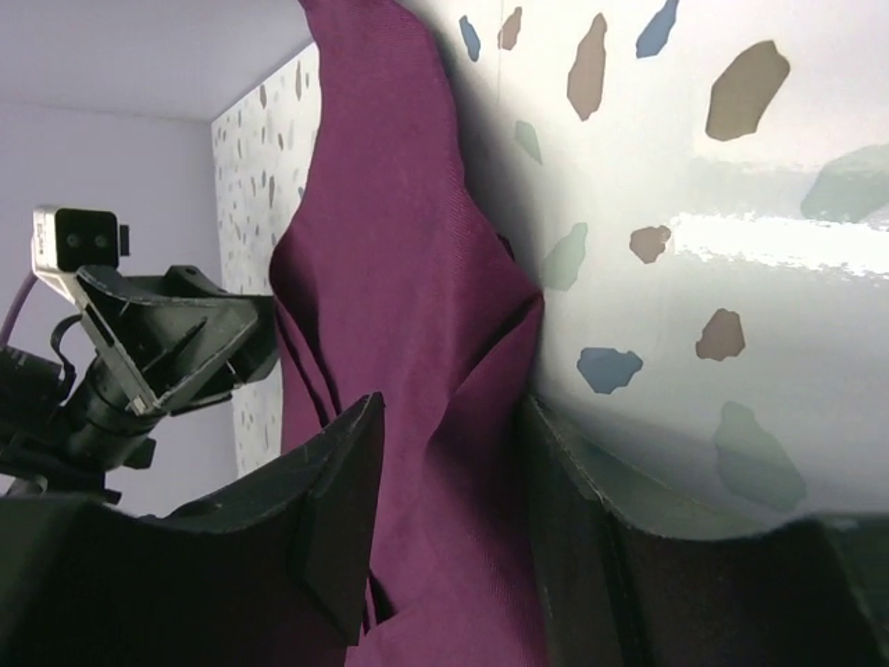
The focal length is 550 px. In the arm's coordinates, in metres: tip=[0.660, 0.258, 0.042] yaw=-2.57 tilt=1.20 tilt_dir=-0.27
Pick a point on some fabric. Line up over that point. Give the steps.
Fabric: at (406, 302)
Going straight down, the gripper lands at: (451, 407)
Gap right in the picture: about -0.054 m
Gap up in the picture: about 0.027 m
Picture right, in the arm's axes = (cos(yaw), sin(yaw)) = (cos(-2.57), sin(-2.57)) = (-0.841, -0.541)
Picture up, in the arm's axes = (-sin(yaw), cos(yaw)) = (0.541, -0.841)
Move = gap right * picture right + gap up * picture up = -0.054 * (-0.841, -0.541) + 0.027 * (0.541, -0.841) = (0.060, 0.007) m
Target = tip + move = (0.660, 0.258) + (0.060, 0.007) = (0.720, 0.265) m
Length of the move = sqrt(0.060^2 + 0.007^2) = 0.060 m
Lined up before the move (within 0.02 m)? 0.060 >= 0.02, so no
